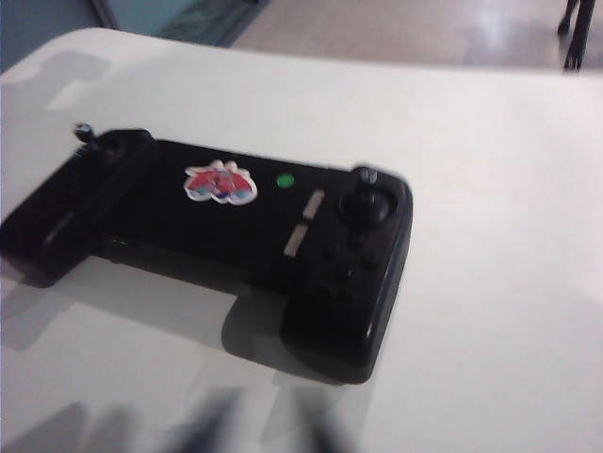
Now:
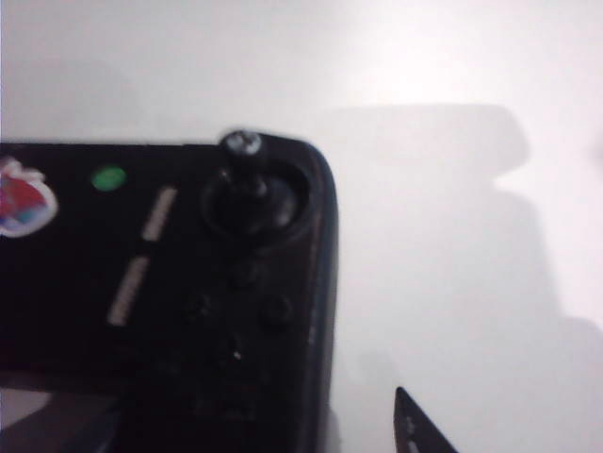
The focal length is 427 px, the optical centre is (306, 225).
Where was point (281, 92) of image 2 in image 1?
[384, 145]
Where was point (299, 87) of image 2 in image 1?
[395, 142]
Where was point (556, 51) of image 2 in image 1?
[569, 129]
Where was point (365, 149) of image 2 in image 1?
[438, 181]
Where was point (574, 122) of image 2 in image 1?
[576, 173]
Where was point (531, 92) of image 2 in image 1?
[550, 153]
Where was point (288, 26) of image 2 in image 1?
[389, 104]
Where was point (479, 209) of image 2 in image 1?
[508, 218]
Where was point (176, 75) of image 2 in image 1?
[316, 130]
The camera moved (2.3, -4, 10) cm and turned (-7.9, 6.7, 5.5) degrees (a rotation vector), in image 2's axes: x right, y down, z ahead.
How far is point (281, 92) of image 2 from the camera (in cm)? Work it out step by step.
Match in image 1: (384, 145)
Lens distortion: small
Corrected for the turn = (384, 145) rotated by (7.9, -6.7, -5.5) degrees = (324, 79)
Shift in x = 324 − 281 = 43 px
Pixels from centre = 324 − 306 = 18 px
Depth = (focal length × move right − pixels from centre × move ahead) / shift = (427 × 2.3 − 18 × 10) / 43 = (982.1 − 180) / 43 = 802.1 / 43 = 18.7 cm
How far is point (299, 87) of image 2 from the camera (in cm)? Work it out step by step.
Match in image 1: (395, 142)
Lens distortion: small
Corrected for the turn = (395, 142) rotated by (7.9, -6.7, -5.5) degrees = (335, 75)
Shift in x = 335 − 299 = 36 px
Pixels from centre = 335 − 306 = 29 px
Depth = (focal length × move right − pixels from centre × move ahead) / shift = (427 × 2.3 − 29 × 10) / 36 = (982.1 − 290) / 36 = 692.1 / 36 = 19.2 cm
